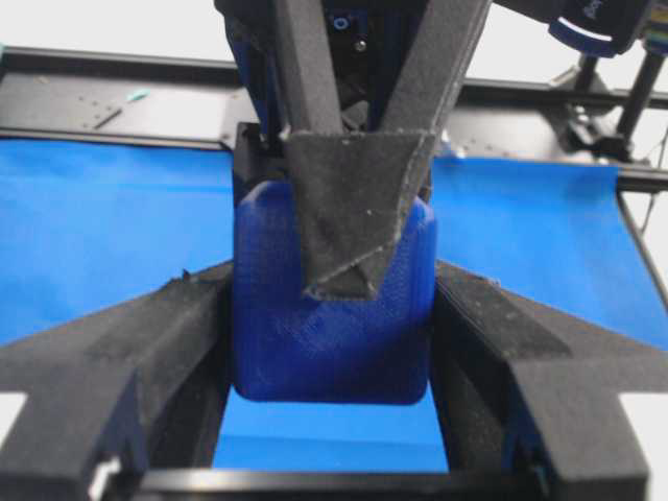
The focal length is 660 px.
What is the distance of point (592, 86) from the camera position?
30.33 inches

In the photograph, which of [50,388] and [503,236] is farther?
[503,236]

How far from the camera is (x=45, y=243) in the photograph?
21.69 inches

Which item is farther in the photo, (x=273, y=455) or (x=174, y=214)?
(x=174, y=214)

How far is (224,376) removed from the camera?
140 millimetres

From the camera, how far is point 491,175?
0.64 m

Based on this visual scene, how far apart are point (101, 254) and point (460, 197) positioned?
32.6 cm

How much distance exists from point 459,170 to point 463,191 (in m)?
0.02

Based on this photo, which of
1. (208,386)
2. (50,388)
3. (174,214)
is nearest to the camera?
(50,388)

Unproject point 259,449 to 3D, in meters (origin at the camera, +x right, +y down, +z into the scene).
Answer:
(-0.041, 0.131, 0.429)

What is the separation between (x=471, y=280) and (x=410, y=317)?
0.02 meters

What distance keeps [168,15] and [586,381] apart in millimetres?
877

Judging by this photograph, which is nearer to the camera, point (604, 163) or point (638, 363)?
point (638, 363)

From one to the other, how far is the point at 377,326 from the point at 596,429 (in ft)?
0.17

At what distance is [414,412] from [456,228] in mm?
200

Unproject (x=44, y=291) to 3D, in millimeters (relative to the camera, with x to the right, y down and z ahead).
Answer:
(-215, 35, 513)

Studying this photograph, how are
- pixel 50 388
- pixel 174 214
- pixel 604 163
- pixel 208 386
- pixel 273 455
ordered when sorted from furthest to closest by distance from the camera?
pixel 604 163 → pixel 174 214 → pixel 273 455 → pixel 208 386 → pixel 50 388

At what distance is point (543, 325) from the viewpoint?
10.6cm

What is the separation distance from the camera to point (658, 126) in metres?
0.75

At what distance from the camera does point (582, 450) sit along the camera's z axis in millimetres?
73

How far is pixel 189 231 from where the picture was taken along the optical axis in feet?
1.88

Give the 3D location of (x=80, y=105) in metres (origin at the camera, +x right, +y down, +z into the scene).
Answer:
(-0.256, -0.149, 0.705)

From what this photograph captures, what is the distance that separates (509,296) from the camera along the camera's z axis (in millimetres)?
124
